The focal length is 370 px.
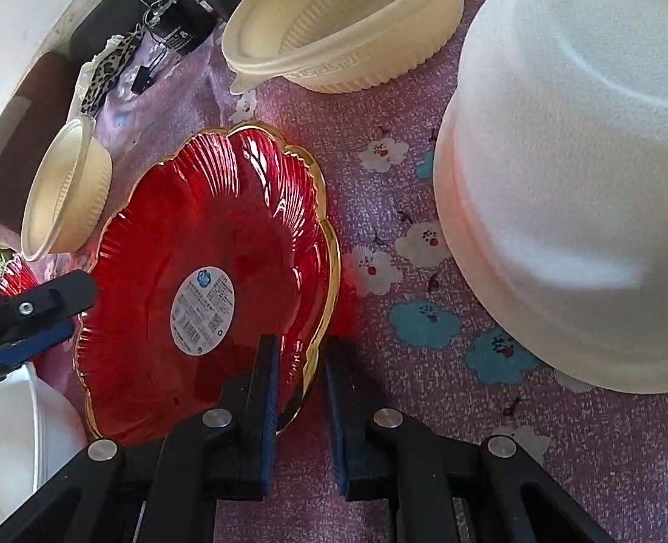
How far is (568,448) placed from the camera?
8.1cm

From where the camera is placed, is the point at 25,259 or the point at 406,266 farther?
the point at 25,259

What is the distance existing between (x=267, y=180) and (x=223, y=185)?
3.3cm

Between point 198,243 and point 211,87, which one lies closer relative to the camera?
point 198,243

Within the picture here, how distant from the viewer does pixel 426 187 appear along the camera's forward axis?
13.5 cm

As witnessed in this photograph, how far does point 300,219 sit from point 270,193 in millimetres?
28

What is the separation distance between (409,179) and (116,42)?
0.646 m

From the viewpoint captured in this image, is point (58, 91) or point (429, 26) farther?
point (58, 91)

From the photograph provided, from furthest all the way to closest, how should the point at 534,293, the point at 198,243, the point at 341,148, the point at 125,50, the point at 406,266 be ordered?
the point at 125,50 → the point at 198,243 → the point at 341,148 → the point at 406,266 → the point at 534,293

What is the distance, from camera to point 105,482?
0.053 meters

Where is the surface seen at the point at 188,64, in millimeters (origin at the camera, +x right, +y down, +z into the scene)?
(-139, -203, 305)

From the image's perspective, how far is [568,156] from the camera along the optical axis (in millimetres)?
69

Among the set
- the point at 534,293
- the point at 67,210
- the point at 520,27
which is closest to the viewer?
the point at 520,27

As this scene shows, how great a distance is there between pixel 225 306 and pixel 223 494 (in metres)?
0.107

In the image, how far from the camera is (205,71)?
0.272 metres

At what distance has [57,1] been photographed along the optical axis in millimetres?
1024

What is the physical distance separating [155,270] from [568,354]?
0.660 ft

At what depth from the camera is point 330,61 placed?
14.1cm

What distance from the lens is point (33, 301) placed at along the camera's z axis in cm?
11.4

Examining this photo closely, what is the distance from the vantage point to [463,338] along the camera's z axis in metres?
0.110

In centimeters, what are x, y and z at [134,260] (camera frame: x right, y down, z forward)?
(-11.5, -0.5, 19.5)

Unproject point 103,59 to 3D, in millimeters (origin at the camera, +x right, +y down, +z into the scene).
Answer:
(-382, -357, 462)

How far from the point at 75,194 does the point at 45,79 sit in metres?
1.656
